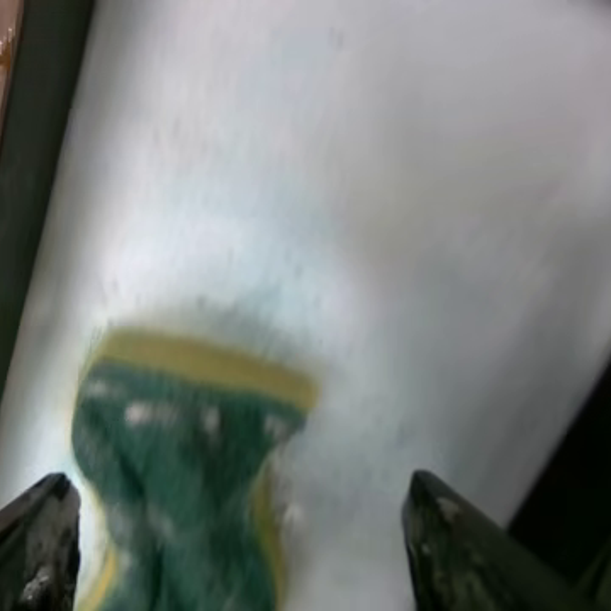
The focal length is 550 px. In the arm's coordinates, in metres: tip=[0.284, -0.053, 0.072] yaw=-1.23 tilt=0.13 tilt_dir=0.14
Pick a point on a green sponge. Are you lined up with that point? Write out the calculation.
Green sponge: at (190, 408)
Going straight down, the gripper lands at: (232, 333)
Offset right in the picture ≈ -0.011 m
Offset up in the picture ≈ -0.007 m
Picture right, in the arm's axes = (cos(yaw), sin(yaw)) = (cos(-1.23), sin(-1.23)) = (0.334, -0.942)
Picture up, in the arm's axes = (-sin(yaw), cos(yaw)) = (0.942, 0.334)
Move = offset right · picture right + offset up · picture up = -0.011 · (0.334, -0.942) + (-0.007) · (0.942, 0.334) = (-0.010, 0.008) m
New position = tip + move = (0.284, -0.053) + (-0.010, 0.008) = (0.274, -0.045) m
Distance to move = √((-0.010)² + 0.008²) = 0.013 m
Lined up (within 0.02 m)? 0.013 < 0.02, so yes
